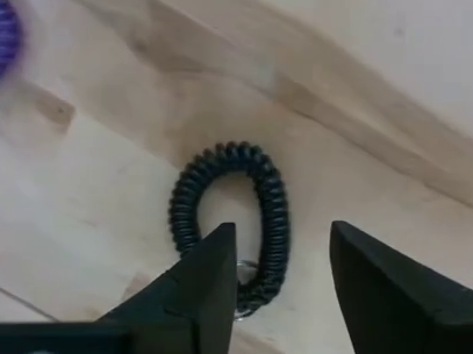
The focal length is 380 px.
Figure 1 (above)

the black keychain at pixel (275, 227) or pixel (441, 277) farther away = black keychain at pixel (275, 227)
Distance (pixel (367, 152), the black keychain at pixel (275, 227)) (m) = 0.039
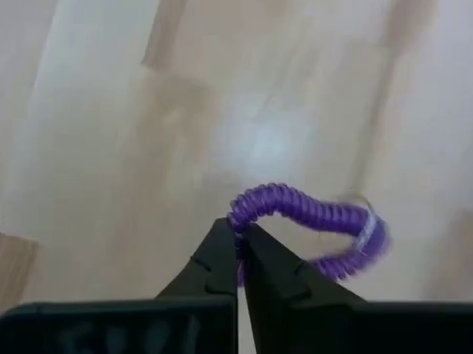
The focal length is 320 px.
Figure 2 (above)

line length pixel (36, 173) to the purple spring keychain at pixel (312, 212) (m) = 0.123
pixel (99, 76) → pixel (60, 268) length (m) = 0.092
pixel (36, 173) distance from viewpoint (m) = 0.141
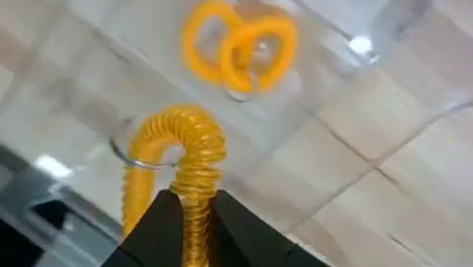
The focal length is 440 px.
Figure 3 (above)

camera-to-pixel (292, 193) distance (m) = 0.342
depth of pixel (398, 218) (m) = 0.342
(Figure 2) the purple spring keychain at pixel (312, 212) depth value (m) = 0.112
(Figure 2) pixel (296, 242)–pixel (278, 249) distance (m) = 0.082
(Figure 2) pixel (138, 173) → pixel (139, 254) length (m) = 0.039
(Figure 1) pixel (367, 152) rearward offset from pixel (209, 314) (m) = 0.051
